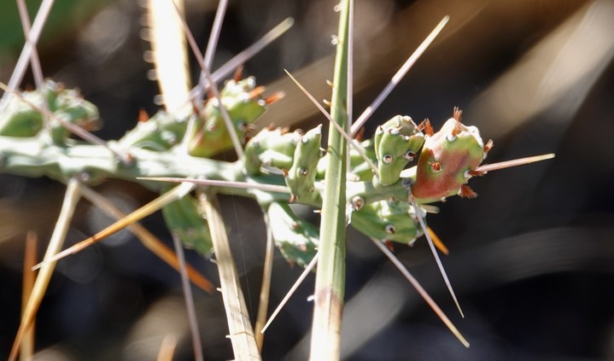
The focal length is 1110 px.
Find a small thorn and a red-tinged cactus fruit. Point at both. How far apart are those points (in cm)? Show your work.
Small thorn: pixel (435, 253), depth ≈ 22.9 cm
Red-tinged cactus fruit: pixel (449, 161), depth ≈ 21.7 cm
Offset in the image plane ≈ 1.9 cm
Depth offset = 22.9 - 21.7 = 1.2 cm
Straight-line distance = √(offset in the image plane² + depth offset²) = √(1.9² + 1.2²) = 2.2 cm
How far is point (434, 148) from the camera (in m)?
0.219
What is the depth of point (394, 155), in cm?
22.2
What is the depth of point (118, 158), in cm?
29.0
